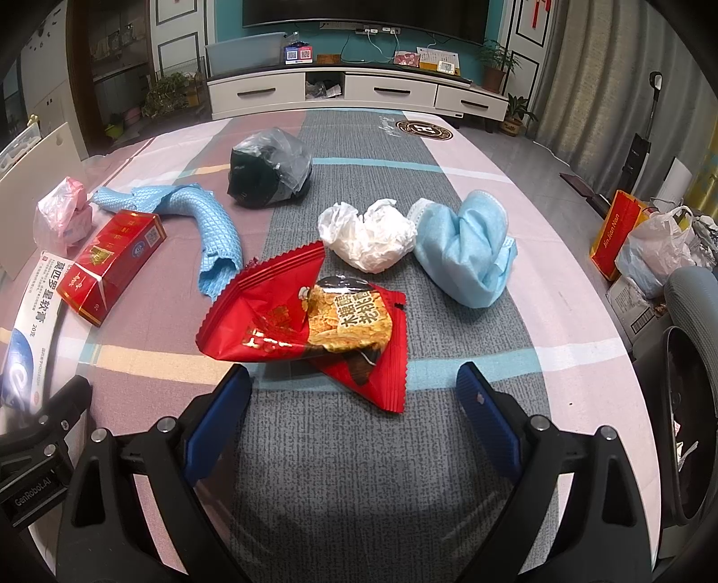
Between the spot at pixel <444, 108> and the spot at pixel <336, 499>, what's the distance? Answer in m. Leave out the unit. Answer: 2.072
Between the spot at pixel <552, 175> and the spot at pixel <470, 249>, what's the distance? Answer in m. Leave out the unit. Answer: 1.972
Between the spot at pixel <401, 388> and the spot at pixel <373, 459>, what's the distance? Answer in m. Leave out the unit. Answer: 0.033
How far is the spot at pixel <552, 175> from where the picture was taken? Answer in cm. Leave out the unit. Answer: 140.2
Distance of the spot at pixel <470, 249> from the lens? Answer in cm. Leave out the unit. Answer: 11.2
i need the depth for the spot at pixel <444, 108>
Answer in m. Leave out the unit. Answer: 1.536
